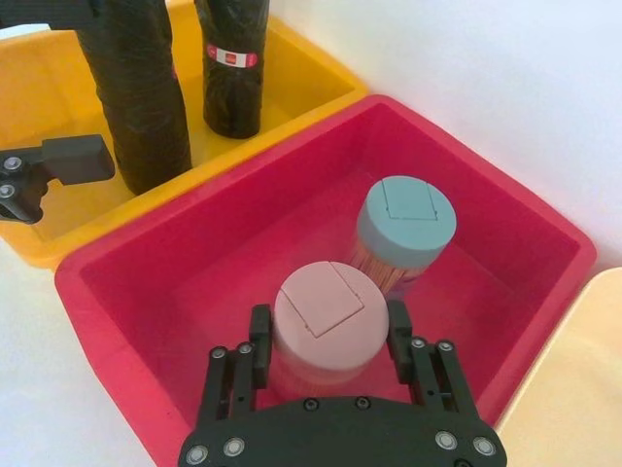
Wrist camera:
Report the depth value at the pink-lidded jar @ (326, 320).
Estimated at 5.6 in.
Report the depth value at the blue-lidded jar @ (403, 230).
Estimated at 7.4 in.
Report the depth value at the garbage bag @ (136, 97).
Estimated at 8.0 in.
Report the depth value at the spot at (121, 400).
Estimated at 5.6 in.
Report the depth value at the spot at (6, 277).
Estimated at 9.0 in.
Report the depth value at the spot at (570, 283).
Estimated at 7.9 in.
